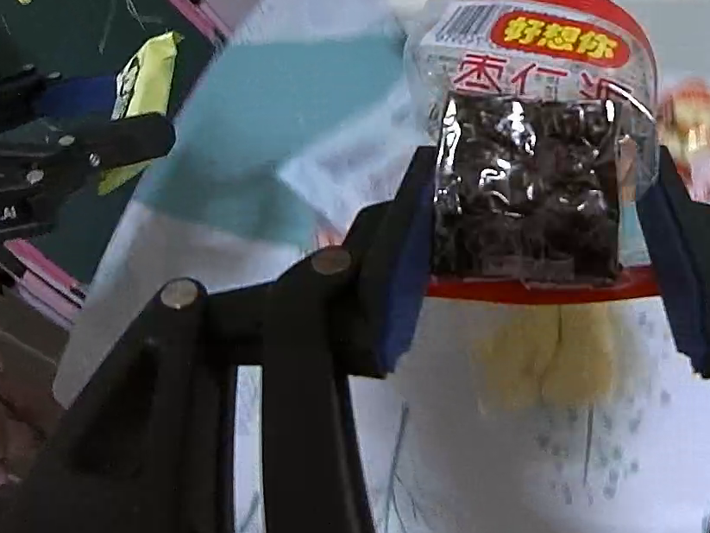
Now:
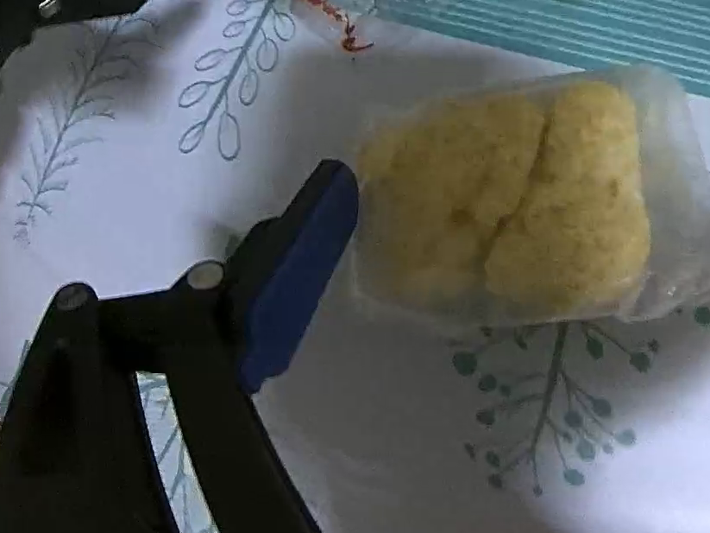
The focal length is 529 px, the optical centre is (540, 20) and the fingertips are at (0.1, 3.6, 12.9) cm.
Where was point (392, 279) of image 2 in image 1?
[498, 402]
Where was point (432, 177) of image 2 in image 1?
[509, 354]
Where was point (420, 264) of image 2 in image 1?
[511, 394]
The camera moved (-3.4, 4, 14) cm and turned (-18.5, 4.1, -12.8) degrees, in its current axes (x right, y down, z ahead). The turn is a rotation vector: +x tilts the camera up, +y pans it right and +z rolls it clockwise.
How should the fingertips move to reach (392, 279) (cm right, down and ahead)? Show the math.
Same point in image 1: (498, 402)
Lens distortion: too large to triangulate
Estimated depth ≈ 11.0 cm
Right of the camera ≈ -3.5 cm
Down from the camera ≈ 6.1 cm
Offset = (right, down, depth) - fingertips = (-3.5, 6.1, 11.0) - (0.1, 3.6, 12.9) = (-3.6, 2.5, -1.9) cm
Between the fingers? no
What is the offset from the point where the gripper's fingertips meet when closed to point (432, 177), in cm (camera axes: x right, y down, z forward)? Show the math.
Same point in image 1: (509, 354)
Lens distortion: too large to triangulate
Estimated depth ≈ 11.9 cm
Right of the camera ≈ -2.5 cm
Down from the camera ≈ 3.7 cm
Offset = (right, down, depth) - fingertips = (-2.5, 3.7, 11.9) - (0.1, 3.6, 12.9) = (-2.6, 0.1, -1.0) cm
Between the fingers? maybe
